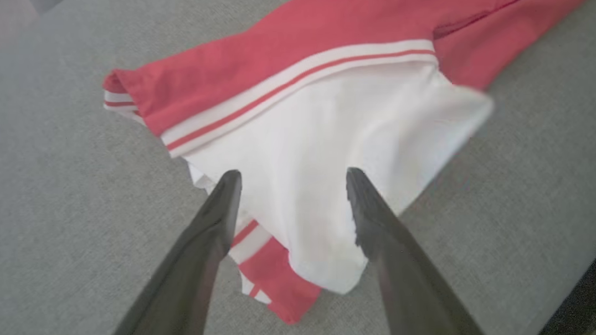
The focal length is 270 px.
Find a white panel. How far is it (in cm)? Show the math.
Position in the image: (326, 124)
Edges: (263, 228), (394, 64)
Span in pixels = √((394 - 263)² + (228 - 64)²) = 210 px
Real span ≈ 11.2 cm
Distance = focal length × real span / span in pixels = 270 × 11.2 / 210 = 14.4 cm
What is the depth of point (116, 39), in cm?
22.3
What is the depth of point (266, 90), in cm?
15.6
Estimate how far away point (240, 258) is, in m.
0.13
